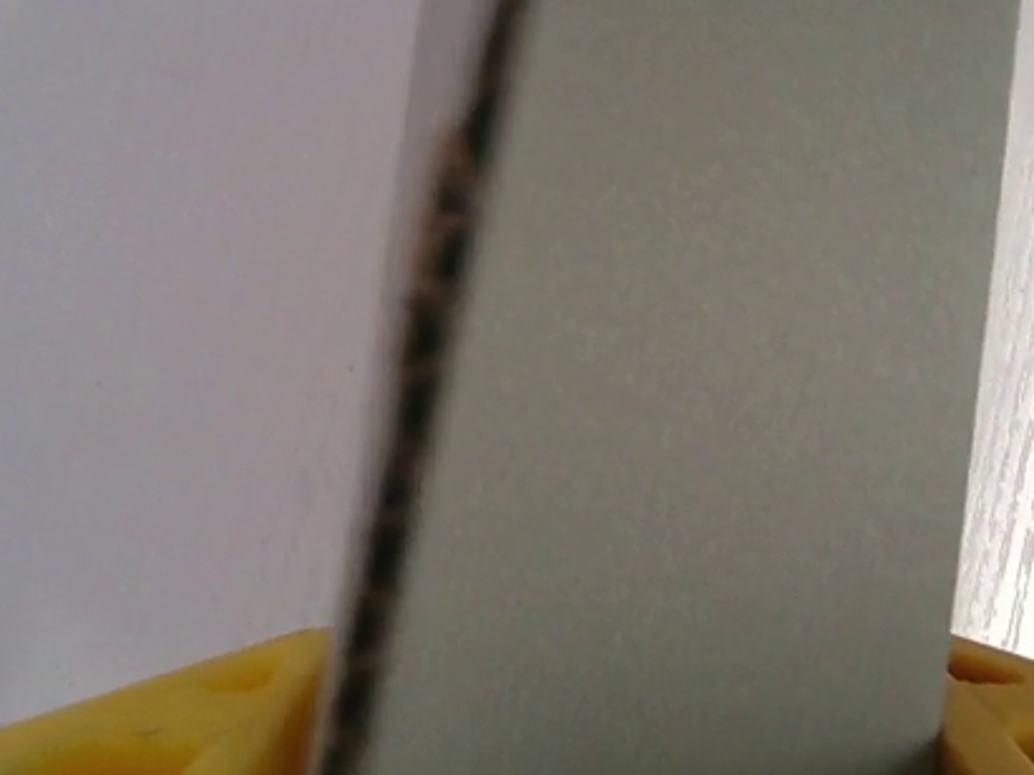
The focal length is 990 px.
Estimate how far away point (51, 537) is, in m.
0.167
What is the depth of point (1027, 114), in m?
0.172
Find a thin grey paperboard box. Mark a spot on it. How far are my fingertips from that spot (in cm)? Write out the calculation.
Where the fingertips would meet: pixel (608, 677), depth ≈ 9.3 cm
Thin grey paperboard box: pixel (723, 363), depth ≈ 6.5 cm
Ahead = object depth - fingertip depth = 6.5 - 9.3 = -2.8 cm
Right of the fingertips ≈ 0.7 cm
Down from the fingertips ≈ -3.1 cm
Total distance = √(ahead² + right² + down²) = √((-2.8)² + 0.7² + (-3.1)²) = 4.2 cm
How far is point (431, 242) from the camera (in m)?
0.170
